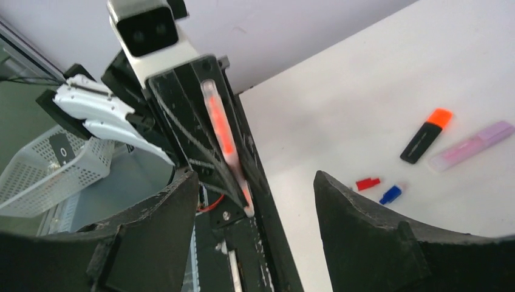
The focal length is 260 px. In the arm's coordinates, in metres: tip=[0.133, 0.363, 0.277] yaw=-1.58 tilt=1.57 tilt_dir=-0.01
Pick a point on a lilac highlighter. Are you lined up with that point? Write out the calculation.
Lilac highlighter: pixel (498, 132)
Where the gripper would land if lowered vertically: (345, 275)
Error right in the picture ≈ 0.242 m
Error up in the picture ≈ 0.156 m
Picture right, in the arm's axes = (cos(yaw), sin(yaw)) = (cos(-1.58), sin(-1.58)) = (-0.009, -1.000)
Picture up, in the arm's axes = (-sin(yaw), cos(yaw)) = (1.000, -0.009)
Move = error right × picture right + error up × picture up = 0.242 × (-0.009, -1.000) + 0.156 × (1.000, -0.009) = (0.154, -0.243) m
Target = tip + move = (0.133, 0.363) + (0.154, -0.243) = (0.287, 0.120) m
Length of the move = √(0.154² + (-0.243)²) = 0.288 m
Lined up (within 0.02 m)? 0.288 ≥ 0.02, so no
